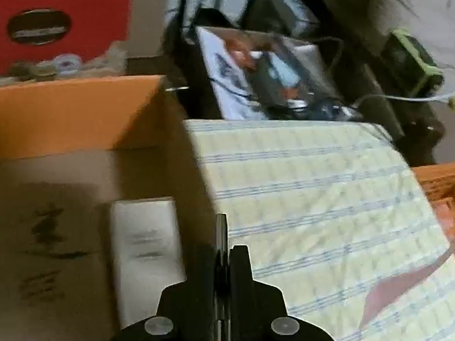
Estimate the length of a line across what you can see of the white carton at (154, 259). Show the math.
Physical size ≈ 5.3 cm
Edges: (112, 265), (182, 256)
Size in the image = √((182 − 112)² + (265 − 256)²) = 71 px
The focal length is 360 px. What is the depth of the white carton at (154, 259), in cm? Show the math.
Distance = focal length × physical size ÷ size in the image = 360 × 5.3 ÷ 71 = 26.9 cm
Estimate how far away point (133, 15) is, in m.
0.659
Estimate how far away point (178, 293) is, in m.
0.093
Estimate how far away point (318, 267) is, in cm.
34.9
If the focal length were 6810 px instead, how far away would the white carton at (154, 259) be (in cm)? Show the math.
Distance = focal length × physical size ÷ size in the image = 6810 × 5.3 ÷ 71 = 508.4 cm
